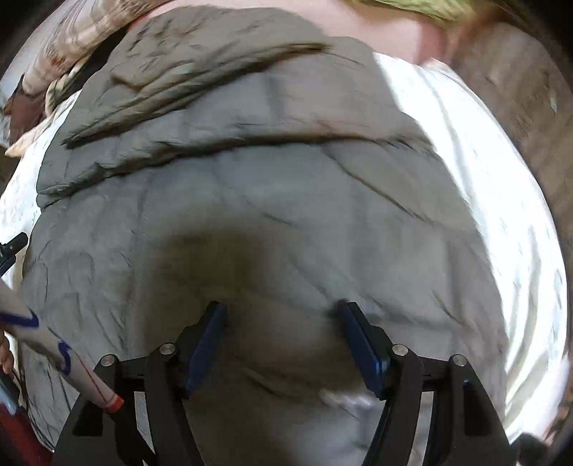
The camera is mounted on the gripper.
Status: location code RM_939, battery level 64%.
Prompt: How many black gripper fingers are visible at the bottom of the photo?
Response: Two black gripper fingers are visible.

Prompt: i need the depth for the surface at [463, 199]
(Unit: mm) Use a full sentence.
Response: The surface at [463, 199] appears at a camera distance of 127 mm.

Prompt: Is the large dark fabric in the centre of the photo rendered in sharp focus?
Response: No, the large dark fabric appears soft and blurred.

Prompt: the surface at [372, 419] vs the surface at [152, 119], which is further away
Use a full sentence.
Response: In this photo, of the surface at [372, 419] and the surface at [152, 119], the more distant one is the surface at [152, 119].

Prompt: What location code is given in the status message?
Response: The location code given is RM_939.

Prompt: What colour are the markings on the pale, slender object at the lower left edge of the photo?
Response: The markings on the pale object are blue.

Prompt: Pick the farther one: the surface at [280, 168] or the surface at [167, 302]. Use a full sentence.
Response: Between the surface at [280, 168] and the surface at [167, 302], the greater distance from the camera belongs to the surface at [280, 168].

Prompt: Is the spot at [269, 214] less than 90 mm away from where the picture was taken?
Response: No.

